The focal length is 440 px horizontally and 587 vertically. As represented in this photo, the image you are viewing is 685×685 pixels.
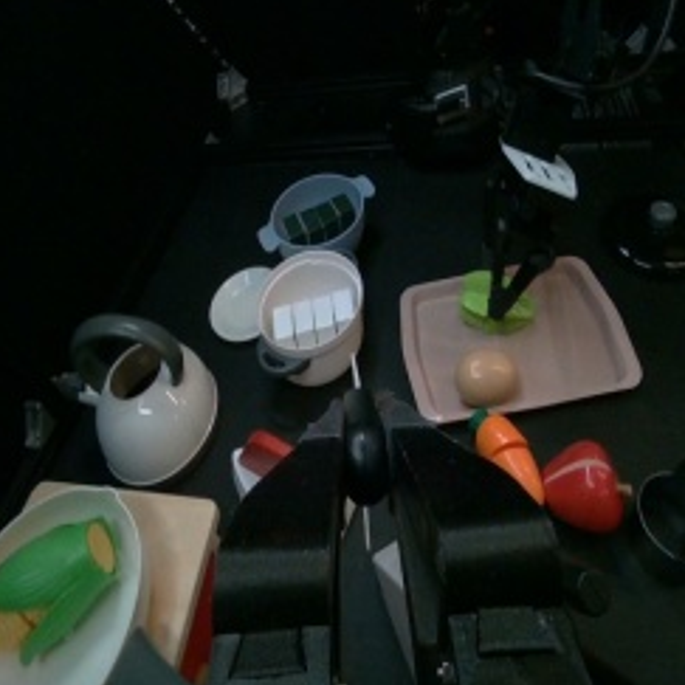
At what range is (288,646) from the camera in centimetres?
6.9

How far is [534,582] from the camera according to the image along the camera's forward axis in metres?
0.071

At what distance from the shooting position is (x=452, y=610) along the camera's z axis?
7.1 cm

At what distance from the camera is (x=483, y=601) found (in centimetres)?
7.1

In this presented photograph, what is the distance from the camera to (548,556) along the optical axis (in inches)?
2.83

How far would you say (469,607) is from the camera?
71mm

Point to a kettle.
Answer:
(145, 401)

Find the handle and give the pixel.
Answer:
(353,458)
